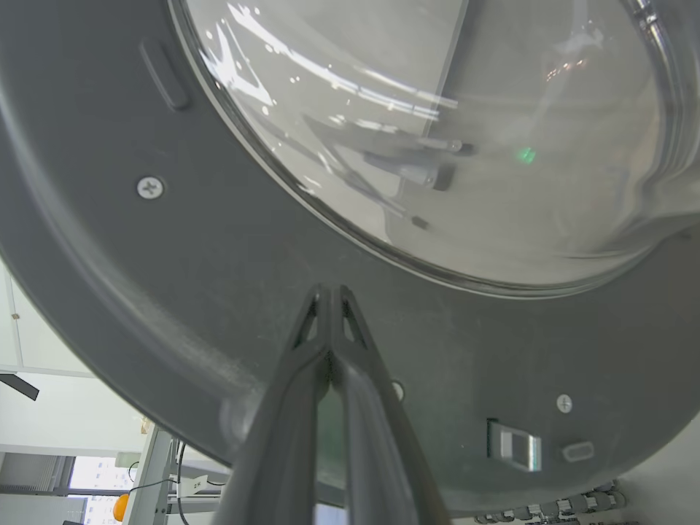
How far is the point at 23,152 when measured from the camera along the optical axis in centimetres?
8.6

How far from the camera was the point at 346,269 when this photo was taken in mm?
115

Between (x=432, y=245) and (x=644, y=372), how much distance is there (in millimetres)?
102

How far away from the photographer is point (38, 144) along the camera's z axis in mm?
88

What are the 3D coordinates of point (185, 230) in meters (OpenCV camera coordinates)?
(-0.047, -0.009, 0.098)

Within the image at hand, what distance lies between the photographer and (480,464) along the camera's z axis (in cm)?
11.2

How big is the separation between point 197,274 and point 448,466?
9.2cm

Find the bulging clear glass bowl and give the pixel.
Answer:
[435,130]

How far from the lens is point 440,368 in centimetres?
11.6

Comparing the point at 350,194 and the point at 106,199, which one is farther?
the point at 350,194

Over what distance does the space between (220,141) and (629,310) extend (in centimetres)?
16.7

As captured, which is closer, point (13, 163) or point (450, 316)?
point (13, 163)

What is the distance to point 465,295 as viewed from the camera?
0.418ft

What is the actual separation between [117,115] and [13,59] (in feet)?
0.10

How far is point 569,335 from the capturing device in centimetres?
13.9

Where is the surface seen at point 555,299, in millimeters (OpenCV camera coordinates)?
(76, 14, 141)

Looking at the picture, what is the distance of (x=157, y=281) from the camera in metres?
0.09
